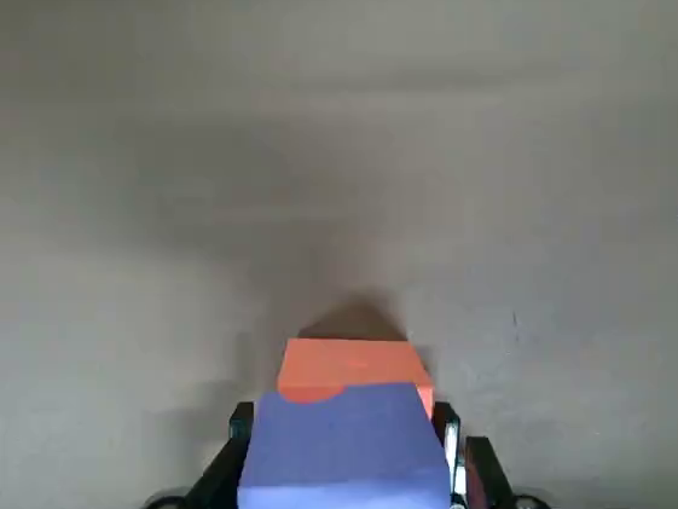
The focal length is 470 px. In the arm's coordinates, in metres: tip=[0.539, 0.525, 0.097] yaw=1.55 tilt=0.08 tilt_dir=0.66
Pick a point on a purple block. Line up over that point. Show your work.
Purple block: pixel (345, 481)
Spot straight below the gripper: (362, 448)
Error right in the image ~ -0.004 m
Error up in the image ~ 0.012 m (measured in the arm's xy plane; from this camera angle, the point appears below the landing spot)
Image right, in the arm's axes = (cos(yaw), sin(yaw)) = (cos(1.55), sin(1.55)) = (0.021, 1.000)
Image up, in the arm's axes = (-sin(yaw), cos(yaw)) = (-1.000, 0.021)
Move = error right * image right + error up * image up = -0.004 * (0.021, 1.000) + 0.012 * (-1.000, 0.021) = (-0.012, -0.004) m
Target = tip + move = (0.539, 0.525) + (-0.012, -0.004) = (0.527, 0.521) m
Distance to move = sqrt((-0.012)**2 + (-0.004)**2) = 0.013 m
Lined up to begin with (within 0.02 m)? 0.013 < 0.02, so yes
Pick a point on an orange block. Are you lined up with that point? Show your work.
Orange block: pixel (318, 366)
Spot straight below the gripper: (362, 448)
Error right in the image ~ -0.018 m
Error up in the image ~ 0.016 m
Image right, in the arm's axes = (cos(yaw), sin(yaw)) = (cos(1.55), sin(1.55)) = (0.021, 1.000)
Image up, in the arm's axes = (-sin(yaw), cos(yaw)) = (-1.000, 0.021)
Move = error right * image right + error up * image up = -0.018 * (0.021, 1.000) + 0.016 * (-1.000, 0.021) = (-0.016, -0.018) m
Target = tip + move = (0.539, 0.525) + (-0.016, -0.018) = (0.523, 0.507) m
Distance to move = sqrt((-0.016)**2 + (-0.018)**2) = 0.024 m
Lined up (within 0.02 m)? 0.024 >= 0.02, so no
